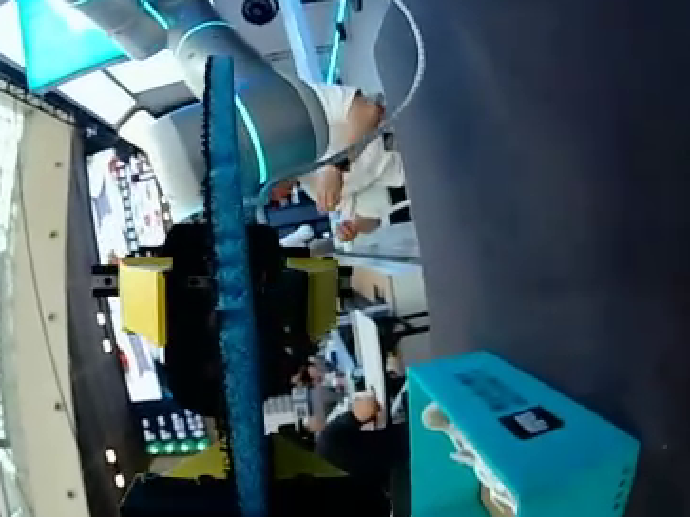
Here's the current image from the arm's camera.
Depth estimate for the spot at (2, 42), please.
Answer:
approx. 206.9cm
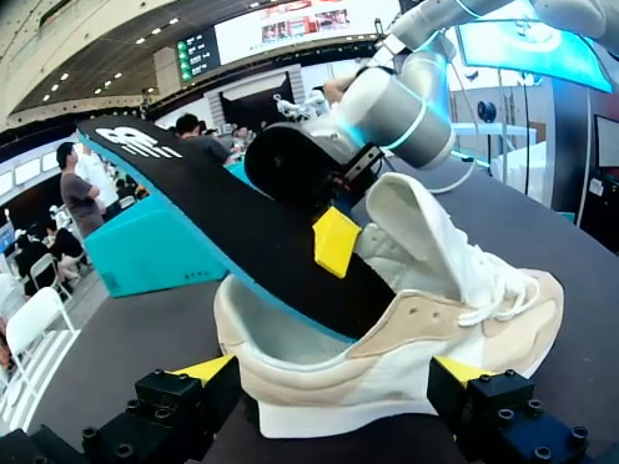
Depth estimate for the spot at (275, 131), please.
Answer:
approx. 22.4cm
